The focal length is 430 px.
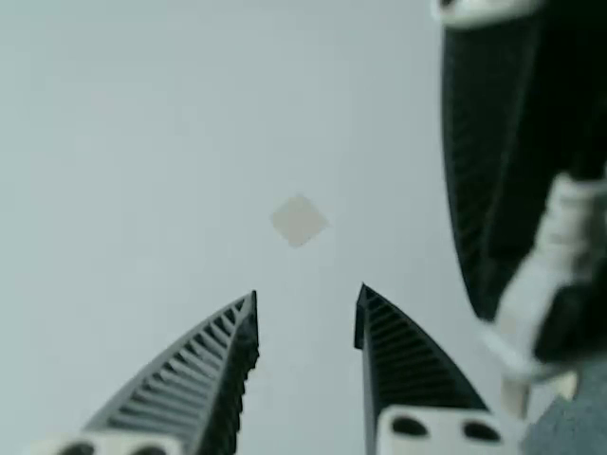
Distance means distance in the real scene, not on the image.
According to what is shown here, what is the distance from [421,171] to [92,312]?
1.450ft

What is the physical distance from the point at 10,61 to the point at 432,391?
740 mm

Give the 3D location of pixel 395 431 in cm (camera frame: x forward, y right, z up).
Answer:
(7.9, 1.7, -3.8)

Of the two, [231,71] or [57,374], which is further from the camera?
[231,71]

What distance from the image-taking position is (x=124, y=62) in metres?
0.608

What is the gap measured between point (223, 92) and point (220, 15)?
5.00 inches

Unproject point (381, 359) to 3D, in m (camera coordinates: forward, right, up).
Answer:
(0.101, 0.019, -0.031)

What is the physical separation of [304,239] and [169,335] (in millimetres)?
195

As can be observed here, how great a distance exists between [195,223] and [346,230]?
191 millimetres

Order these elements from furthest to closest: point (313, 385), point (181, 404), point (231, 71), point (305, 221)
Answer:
point (231, 71) → point (305, 221) → point (313, 385) → point (181, 404)

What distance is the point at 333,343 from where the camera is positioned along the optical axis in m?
0.489

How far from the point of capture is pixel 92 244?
0.533m

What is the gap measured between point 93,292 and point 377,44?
1.666ft

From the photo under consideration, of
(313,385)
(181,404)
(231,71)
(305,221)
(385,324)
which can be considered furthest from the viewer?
(231,71)

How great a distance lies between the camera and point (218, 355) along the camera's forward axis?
97 millimetres

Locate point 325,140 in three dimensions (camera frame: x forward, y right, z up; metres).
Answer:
(0.577, 0.033, 0.117)

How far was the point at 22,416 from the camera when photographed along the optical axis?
1.520 feet

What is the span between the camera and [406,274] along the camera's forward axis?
0.516 meters

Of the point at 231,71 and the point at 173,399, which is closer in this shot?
the point at 173,399

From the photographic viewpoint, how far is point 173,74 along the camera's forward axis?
60.4 cm

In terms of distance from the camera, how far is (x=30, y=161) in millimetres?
566

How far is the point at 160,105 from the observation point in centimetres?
59.1

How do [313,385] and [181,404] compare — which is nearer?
[181,404]
